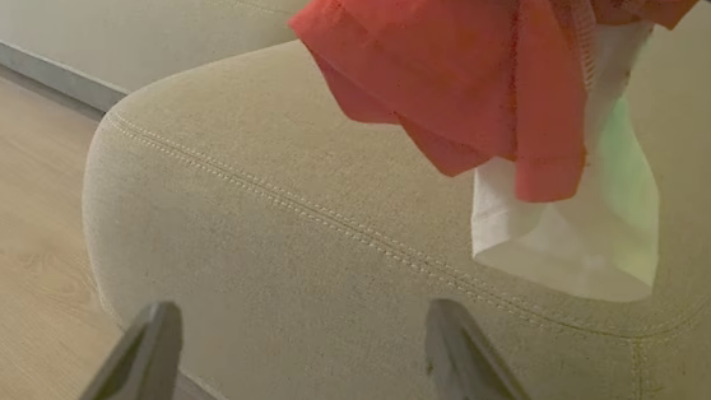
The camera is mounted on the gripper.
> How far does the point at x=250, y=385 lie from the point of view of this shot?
51.6 centimetres
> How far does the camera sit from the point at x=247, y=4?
96.5 centimetres
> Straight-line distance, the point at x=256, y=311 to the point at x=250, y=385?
8.4 centimetres
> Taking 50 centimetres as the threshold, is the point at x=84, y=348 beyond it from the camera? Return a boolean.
true
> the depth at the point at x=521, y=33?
19.7 centimetres
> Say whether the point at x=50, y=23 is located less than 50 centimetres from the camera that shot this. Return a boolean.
false
